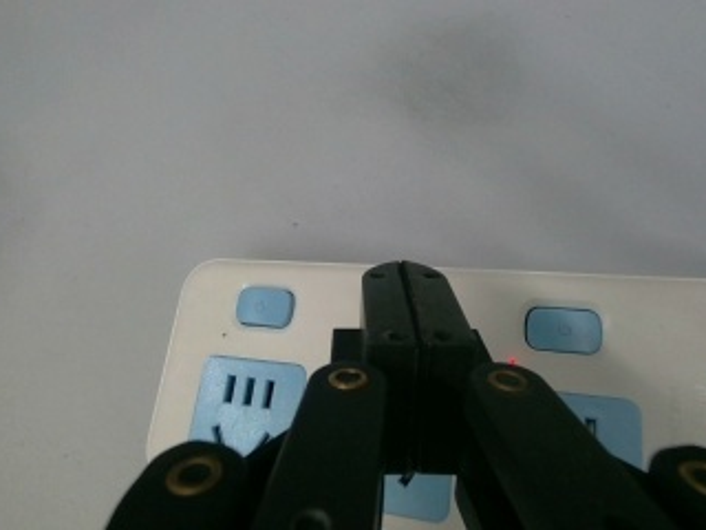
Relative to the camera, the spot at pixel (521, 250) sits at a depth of 0.159 meters.
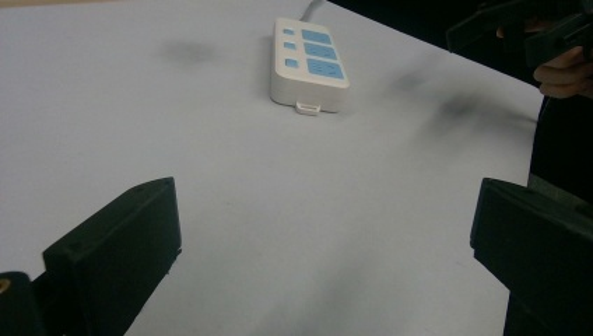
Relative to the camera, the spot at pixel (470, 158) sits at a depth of 0.287 meters.
